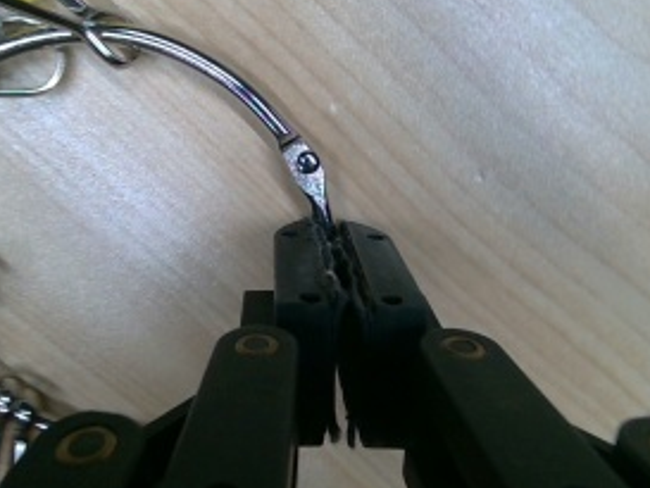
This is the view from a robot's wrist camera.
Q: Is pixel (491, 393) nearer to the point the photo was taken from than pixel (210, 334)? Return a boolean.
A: True
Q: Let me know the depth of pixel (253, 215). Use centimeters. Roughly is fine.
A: 10 centimeters.
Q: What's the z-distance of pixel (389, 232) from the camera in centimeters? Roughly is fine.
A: 11 centimeters.
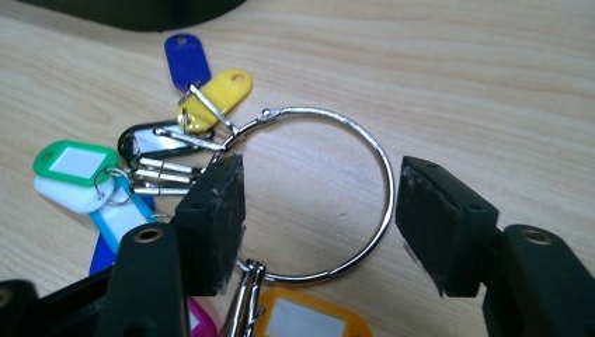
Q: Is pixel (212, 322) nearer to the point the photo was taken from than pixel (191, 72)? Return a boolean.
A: True
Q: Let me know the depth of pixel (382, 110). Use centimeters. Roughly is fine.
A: 16 centimeters.
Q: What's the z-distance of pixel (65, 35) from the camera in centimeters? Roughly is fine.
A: 19 centimeters.
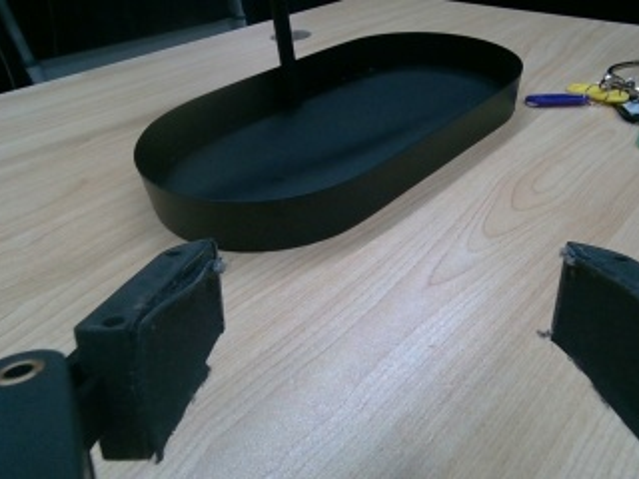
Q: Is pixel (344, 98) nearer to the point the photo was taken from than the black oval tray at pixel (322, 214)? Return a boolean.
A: False
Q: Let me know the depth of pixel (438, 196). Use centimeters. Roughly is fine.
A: 24 centimeters.
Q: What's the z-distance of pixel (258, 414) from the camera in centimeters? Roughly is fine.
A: 15 centimeters.
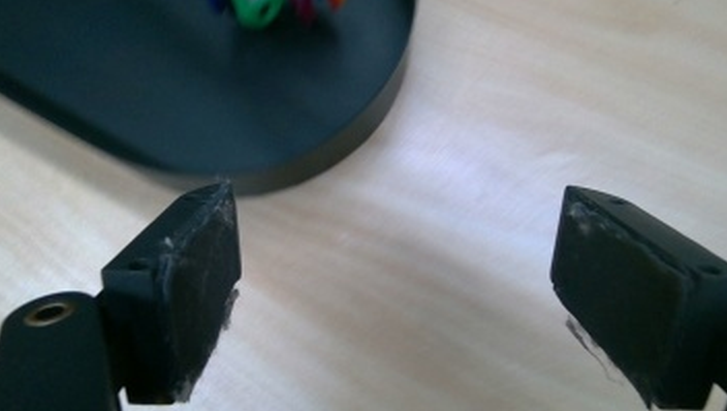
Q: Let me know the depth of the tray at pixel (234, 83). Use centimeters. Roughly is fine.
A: 19 centimeters.
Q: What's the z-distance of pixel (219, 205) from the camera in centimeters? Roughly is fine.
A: 9 centimeters.
